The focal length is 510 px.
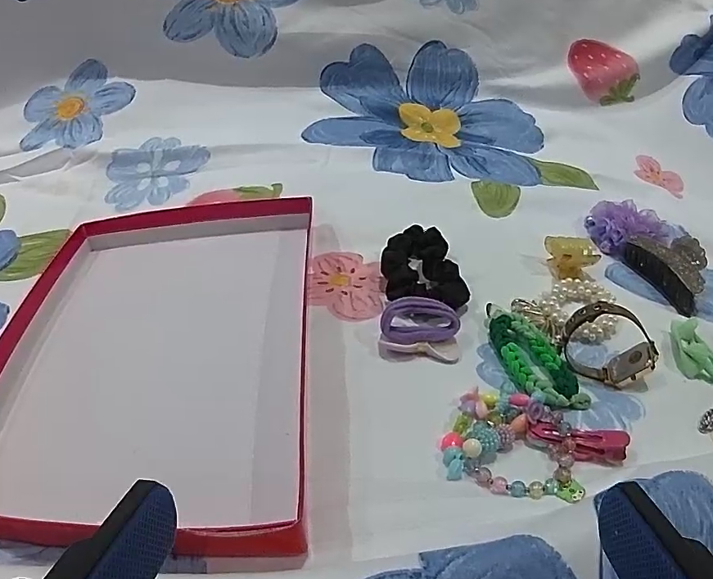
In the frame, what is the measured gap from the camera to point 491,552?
0.556ft

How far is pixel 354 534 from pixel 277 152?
0.382 metres

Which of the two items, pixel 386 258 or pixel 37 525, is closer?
pixel 37 525

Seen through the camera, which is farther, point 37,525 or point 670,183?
point 670,183

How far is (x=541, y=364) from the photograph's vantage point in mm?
299

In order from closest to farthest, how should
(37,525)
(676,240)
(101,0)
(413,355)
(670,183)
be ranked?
(37,525)
(413,355)
(676,240)
(101,0)
(670,183)

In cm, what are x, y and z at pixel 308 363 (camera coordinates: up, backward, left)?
(-4.3, -29.6, 2.9)

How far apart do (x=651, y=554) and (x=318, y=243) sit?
0.351 meters

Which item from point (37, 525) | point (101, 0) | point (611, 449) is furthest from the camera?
point (101, 0)

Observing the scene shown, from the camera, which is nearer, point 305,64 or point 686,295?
point 686,295

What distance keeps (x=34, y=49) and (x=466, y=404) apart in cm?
61.9

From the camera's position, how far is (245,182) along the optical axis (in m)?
0.460

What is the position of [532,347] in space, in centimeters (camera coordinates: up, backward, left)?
(-3.6, -30.4, -11.1)

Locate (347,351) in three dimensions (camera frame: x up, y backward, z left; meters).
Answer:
(-0.038, -0.306, 0.006)

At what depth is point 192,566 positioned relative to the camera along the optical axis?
18.0cm

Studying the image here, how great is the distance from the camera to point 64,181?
0.464m

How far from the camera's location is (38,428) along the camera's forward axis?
9.73 inches

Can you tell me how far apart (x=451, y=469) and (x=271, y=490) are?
0.288ft

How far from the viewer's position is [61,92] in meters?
0.506

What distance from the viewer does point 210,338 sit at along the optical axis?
313mm

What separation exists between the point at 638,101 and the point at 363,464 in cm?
66.2

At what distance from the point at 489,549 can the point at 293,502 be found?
93mm

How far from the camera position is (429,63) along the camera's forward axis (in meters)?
0.592
